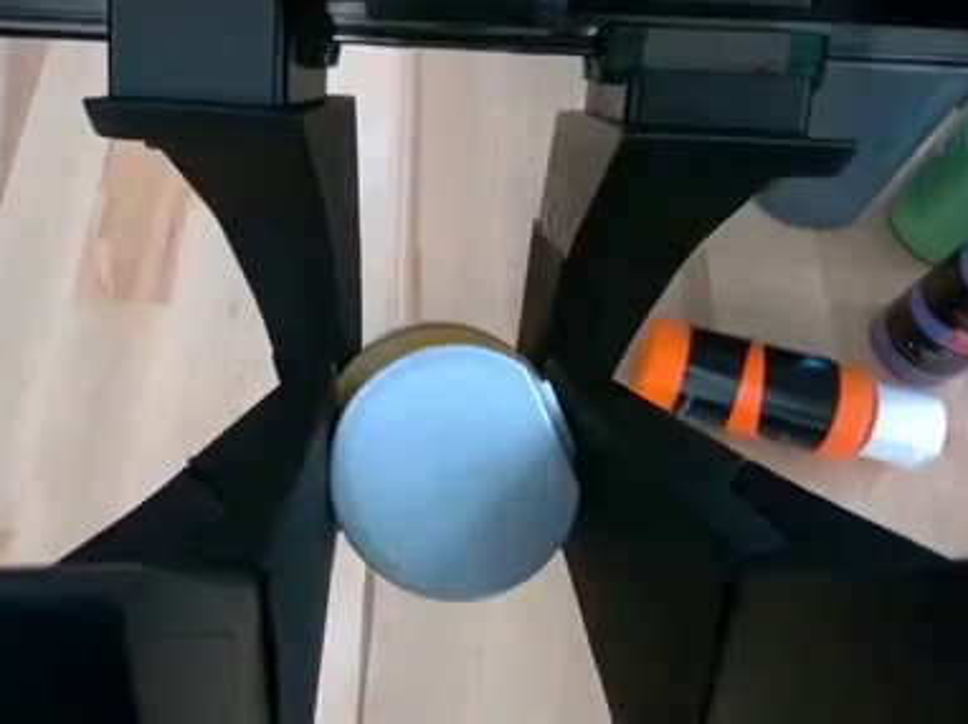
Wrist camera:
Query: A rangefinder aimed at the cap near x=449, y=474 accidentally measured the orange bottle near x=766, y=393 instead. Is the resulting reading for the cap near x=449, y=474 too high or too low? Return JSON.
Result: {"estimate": "too high"}
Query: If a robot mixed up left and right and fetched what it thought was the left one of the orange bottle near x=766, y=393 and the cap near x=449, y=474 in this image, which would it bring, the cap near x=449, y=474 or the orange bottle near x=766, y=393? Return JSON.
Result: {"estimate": "the orange bottle"}
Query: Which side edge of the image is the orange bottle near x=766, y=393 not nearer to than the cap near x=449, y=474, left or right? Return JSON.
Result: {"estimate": "left"}
